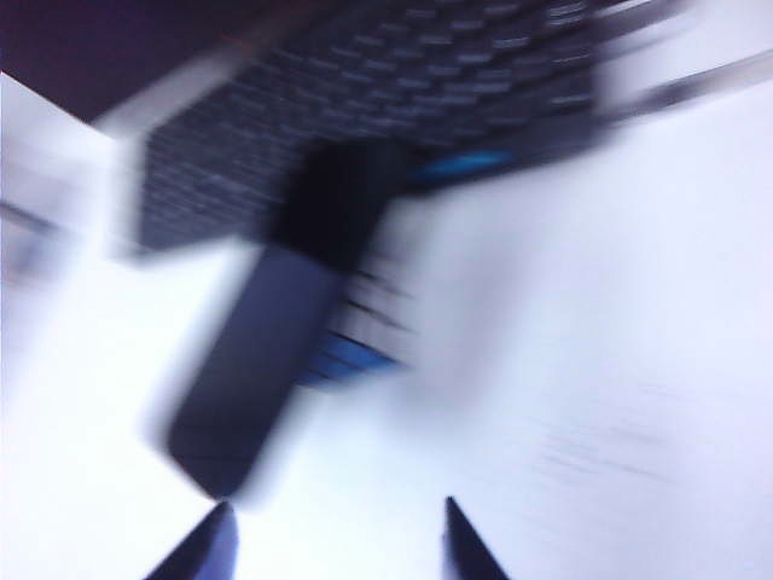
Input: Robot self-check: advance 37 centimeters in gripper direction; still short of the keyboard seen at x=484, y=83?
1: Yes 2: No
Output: 2: No
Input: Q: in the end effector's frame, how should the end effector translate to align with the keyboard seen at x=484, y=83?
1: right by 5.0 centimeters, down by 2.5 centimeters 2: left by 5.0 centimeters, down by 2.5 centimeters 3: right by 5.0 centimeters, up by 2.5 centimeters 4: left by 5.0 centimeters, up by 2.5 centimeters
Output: 3: right by 5.0 centimeters, up by 2.5 centimeters
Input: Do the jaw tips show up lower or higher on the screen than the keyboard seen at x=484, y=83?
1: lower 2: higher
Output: 1: lower
